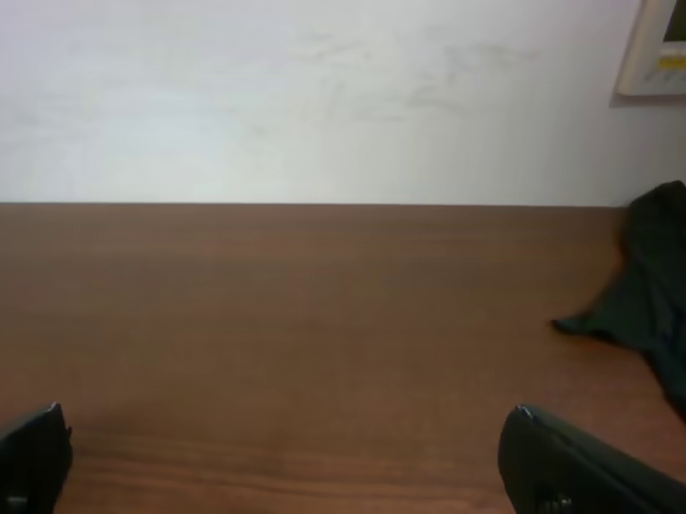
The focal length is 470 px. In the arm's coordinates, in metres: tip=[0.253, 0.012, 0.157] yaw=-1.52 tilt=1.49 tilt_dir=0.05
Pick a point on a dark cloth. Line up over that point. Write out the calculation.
Dark cloth: pixel (668, 311)
Going straight down, the gripper lands: below the image
Gap right in the image ≈ 0.307 m
Gap up in the image ≈ 0.241 m
Image right, in the arm's axes = (cos(yaw), sin(yaw)) = (cos(-1.52), sin(-1.52)) = (0.051, -0.999)
Image up, in the arm's axes = (-sin(yaw), cos(yaw)) = (0.999, 0.051)
Move = gap right * image right + gap up * image up = 0.307 * (0.051, -0.999) + 0.241 * (0.999, 0.051) = (0.256, -0.294) m
Target = tip + move = (0.253, 0.012) + (0.256, -0.294) = (0.509, -0.282) m
Distance to move = sqrt(0.256^2 + (-0.294)^2) = 0.390 m
Lined up before the move (within 0.02 m)? 0.390 >= 0.02, so no
